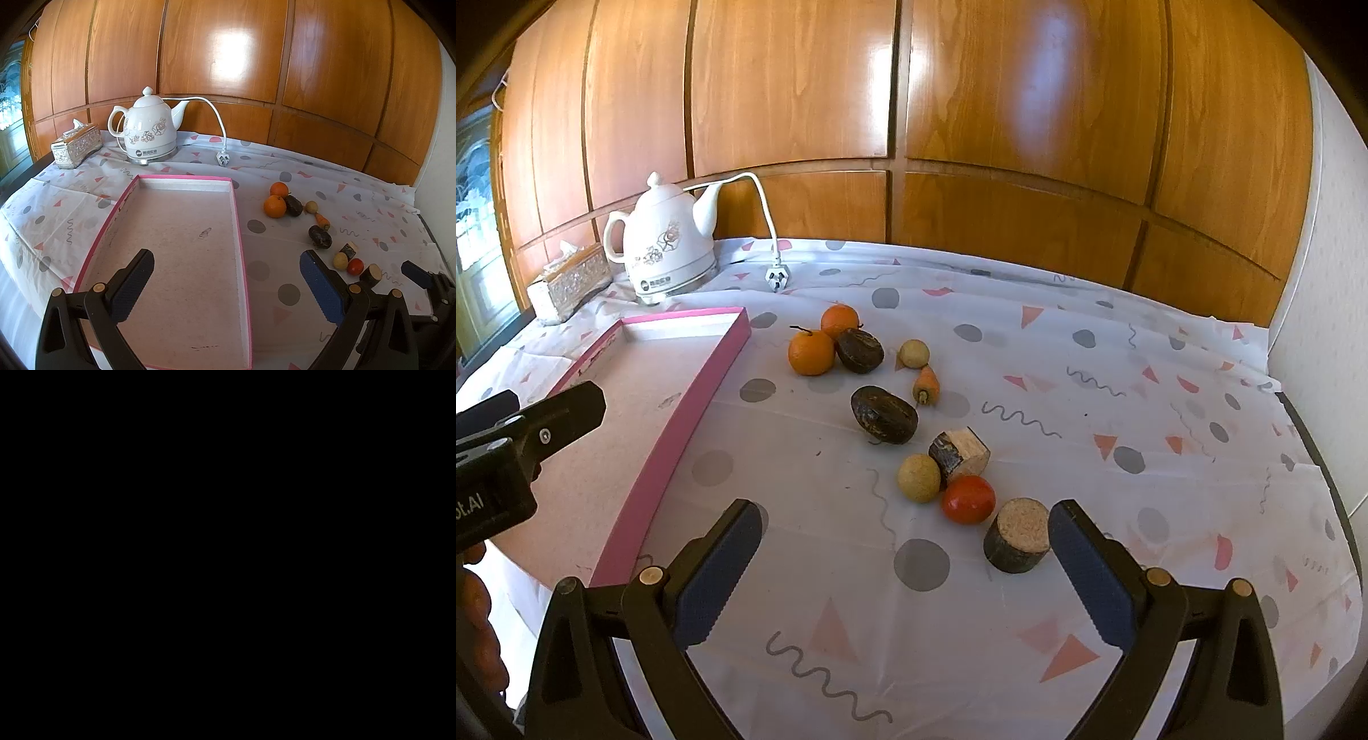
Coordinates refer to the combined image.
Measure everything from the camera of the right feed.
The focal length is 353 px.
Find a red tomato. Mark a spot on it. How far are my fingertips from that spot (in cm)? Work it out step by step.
Where the fingertips would meet: pixel (907, 494), depth ~ 12.9 cm
Red tomato: pixel (967, 499), depth ~ 18.7 cm
Forward = object depth - fingertip depth = 18.7 - 12.9 = 5.8 cm
Right of the fingertips ~ 3.4 cm
Down from the fingertips ~ 2.0 cm
Straight-line distance = sqrt(forward**2 + right**2 + down**2) = sqrt(5.8**2 + 3.4**2 + 2.0**2) = 7.0 cm
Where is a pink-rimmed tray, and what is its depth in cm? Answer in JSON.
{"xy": [685, 409], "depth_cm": 21.3}
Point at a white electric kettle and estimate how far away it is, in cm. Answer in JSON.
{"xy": [662, 248], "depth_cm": 37.2}
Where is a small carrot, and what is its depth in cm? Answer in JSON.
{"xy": [926, 385], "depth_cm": 26.5}
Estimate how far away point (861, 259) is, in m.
0.487
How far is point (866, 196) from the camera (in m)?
0.459
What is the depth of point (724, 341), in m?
0.274
